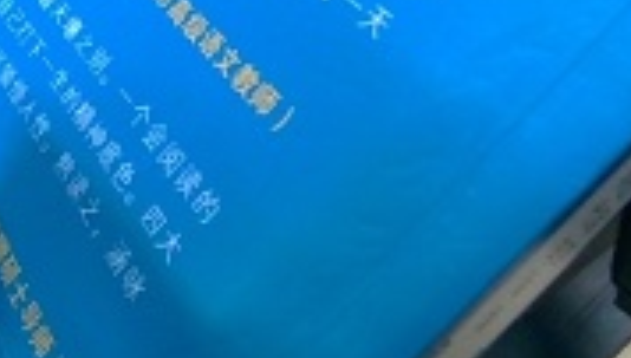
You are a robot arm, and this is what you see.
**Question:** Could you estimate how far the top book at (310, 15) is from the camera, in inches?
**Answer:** Approx. 3.1 inches.

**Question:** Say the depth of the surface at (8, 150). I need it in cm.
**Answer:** Approx. 8.7 centimetres.

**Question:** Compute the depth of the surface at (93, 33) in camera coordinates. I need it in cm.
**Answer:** Approx. 8.8 centimetres.

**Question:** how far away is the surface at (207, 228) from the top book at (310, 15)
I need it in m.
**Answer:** Approx. 0.024 metres.

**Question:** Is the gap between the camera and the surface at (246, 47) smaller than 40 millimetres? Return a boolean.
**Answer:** False

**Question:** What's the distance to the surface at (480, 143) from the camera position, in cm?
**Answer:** Approx. 6.8 centimetres.

